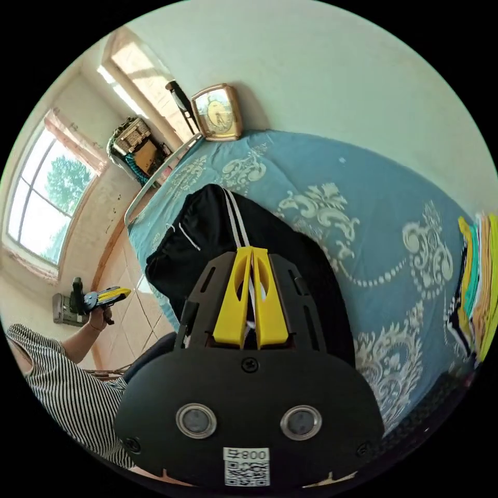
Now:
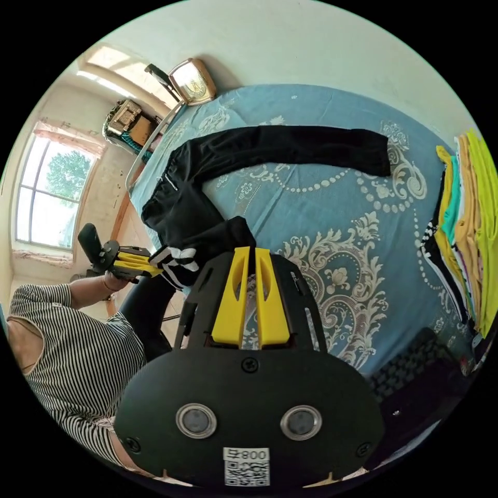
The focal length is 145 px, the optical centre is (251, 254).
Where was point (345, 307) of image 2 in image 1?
[395, 381]
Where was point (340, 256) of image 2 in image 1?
[396, 345]
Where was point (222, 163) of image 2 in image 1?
[271, 233]
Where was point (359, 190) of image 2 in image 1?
[412, 281]
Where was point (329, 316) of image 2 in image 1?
[382, 390]
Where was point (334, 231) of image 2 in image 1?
[394, 325]
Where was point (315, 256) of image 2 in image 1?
[378, 349]
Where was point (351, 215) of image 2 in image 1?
[406, 306]
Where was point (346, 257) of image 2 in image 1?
[400, 345]
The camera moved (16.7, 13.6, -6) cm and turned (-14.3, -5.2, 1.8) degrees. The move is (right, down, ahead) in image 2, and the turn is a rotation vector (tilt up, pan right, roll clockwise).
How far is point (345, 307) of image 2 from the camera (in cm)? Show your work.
Match in image 1: (395, 381)
Lens distortion: too large to triangulate
Depth: about 23.4 cm
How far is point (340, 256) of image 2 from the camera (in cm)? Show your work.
Match in image 1: (396, 345)
Lens distortion: too large to triangulate
Depth: about 24.8 cm
